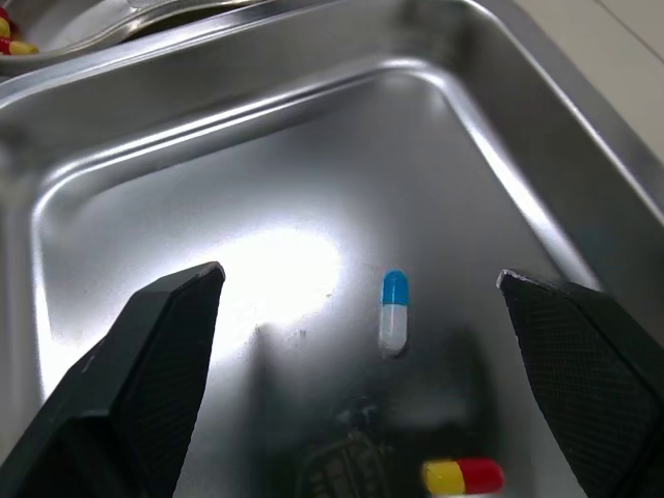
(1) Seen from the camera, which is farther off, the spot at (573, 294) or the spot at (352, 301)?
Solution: spot at (352, 301)
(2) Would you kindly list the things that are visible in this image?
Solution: The image shows a metal tray, a blue and white capsule, red and yellow capsules, part of another metal container, two dark gripper fingers and a light-coloured surface.
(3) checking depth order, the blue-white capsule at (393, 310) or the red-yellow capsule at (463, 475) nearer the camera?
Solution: red-yellow capsule
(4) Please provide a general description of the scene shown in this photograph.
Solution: A shiny metal tray fills most of the view, with a blue and white capsule and a red and yellow capsule lying in it. Two dark gripper fingers extend into the view from the lower left and right. Part of another metal container holding red and yellow items is visible in the upper left corner.
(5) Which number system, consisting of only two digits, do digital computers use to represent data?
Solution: The binary system.
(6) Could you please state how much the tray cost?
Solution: The price of the tray cannot be determined from the photograph.
